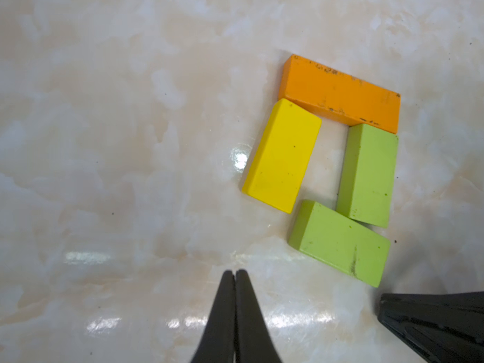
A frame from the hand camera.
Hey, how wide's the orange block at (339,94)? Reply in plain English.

For the orange block at (339,94), the width is 1.2 in.

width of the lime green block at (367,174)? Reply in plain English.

The width across the lime green block at (367,174) works out to 1.3 in.

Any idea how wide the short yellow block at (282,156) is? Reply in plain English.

The short yellow block at (282,156) measures 1.3 in across.

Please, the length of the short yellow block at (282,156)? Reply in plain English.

Physically, the short yellow block at (282,156) is about 2.3 in in length.

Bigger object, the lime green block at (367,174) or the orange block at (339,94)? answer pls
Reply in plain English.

In the comparison of the lime green block at (367,174) and the orange block at (339,94), the larger is the orange block.

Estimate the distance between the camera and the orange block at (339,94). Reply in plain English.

The camera is separated from the orange block at (339,94) by 6.1 in.

